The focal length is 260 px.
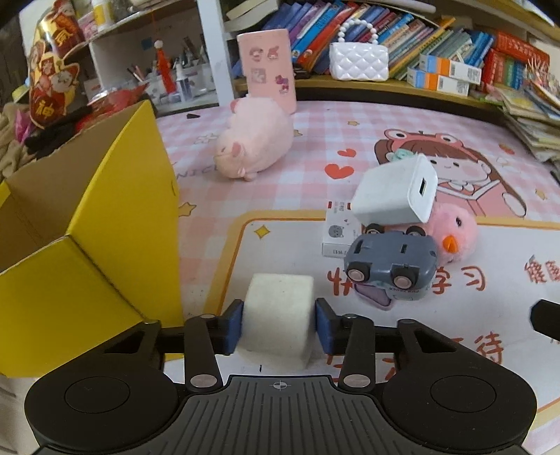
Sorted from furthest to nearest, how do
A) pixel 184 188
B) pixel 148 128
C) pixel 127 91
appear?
pixel 127 91 → pixel 184 188 → pixel 148 128

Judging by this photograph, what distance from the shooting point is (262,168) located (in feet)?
0.931

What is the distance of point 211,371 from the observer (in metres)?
0.065

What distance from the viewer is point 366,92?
478mm

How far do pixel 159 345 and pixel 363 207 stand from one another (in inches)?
5.69

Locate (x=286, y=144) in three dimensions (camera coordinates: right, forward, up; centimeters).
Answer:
(0.6, 29.4, 11.5)

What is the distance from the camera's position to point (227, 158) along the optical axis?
26.2cm

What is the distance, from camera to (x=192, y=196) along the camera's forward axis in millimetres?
284

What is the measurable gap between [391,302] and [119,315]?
0.558ft

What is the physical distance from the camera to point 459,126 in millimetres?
386

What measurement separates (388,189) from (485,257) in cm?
13.1

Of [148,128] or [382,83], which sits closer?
[148,128]

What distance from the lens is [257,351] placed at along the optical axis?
13.1 cm

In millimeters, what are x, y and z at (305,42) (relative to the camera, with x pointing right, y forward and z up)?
(54, 459, 444)

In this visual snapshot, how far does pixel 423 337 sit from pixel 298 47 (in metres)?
0.614

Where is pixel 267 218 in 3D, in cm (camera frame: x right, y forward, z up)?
(-1.3, 24.4, 2.1)

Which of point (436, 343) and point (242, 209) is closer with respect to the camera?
point (436, 343)

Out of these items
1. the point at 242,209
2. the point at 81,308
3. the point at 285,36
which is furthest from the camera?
the point at 285,36

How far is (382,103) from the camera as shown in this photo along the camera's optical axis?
1.576ft

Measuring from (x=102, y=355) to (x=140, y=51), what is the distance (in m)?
0.997

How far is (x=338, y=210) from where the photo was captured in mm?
218

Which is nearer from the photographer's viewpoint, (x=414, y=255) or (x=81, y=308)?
(x=81, y=308)

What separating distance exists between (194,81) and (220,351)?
73.9cm
